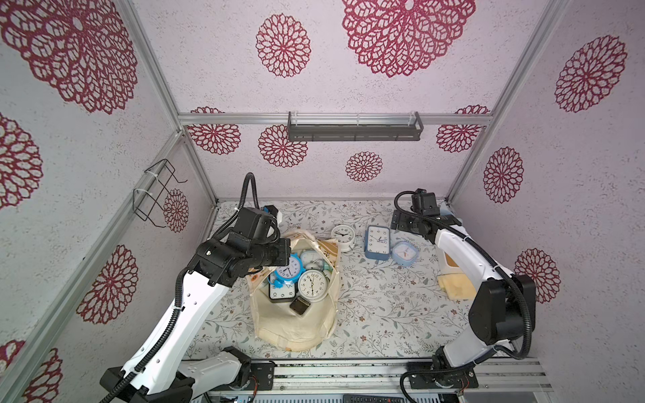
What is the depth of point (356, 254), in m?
1.03
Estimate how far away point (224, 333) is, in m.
0.84
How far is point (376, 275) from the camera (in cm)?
97.5
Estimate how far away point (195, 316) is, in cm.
40.3
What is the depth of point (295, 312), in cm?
86.2
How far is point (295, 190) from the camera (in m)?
1.24
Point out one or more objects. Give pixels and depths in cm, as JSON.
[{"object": "white round alarm clock", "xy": [344, 234], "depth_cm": 104.4}]
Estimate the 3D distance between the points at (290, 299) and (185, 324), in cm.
51.5
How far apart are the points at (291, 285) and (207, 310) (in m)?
0.48
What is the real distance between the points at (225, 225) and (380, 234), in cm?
73.1
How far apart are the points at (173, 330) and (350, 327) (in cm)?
59.2
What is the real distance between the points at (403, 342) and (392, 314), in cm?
9.3
